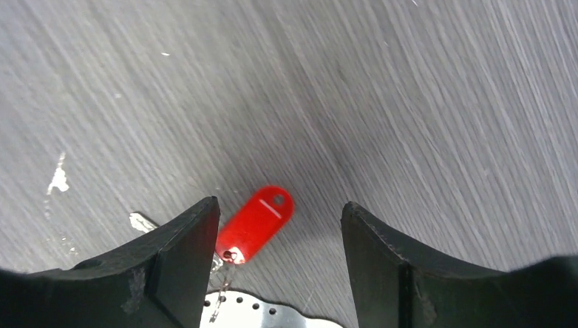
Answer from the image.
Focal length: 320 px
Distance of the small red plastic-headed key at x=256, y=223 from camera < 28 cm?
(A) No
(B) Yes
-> (B) Yes
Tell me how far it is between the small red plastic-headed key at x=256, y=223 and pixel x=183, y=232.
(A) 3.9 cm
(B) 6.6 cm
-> (B) 6.6 cm
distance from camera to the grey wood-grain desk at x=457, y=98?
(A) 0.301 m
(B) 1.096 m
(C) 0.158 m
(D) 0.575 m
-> (C) 0.158 m
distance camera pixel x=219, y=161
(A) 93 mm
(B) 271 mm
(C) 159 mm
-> (C) 159 mm
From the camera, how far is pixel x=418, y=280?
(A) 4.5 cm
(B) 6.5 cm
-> (B) 6.5 cm
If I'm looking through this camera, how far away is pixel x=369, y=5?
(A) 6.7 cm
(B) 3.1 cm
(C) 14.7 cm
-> (C) 14.7 cm
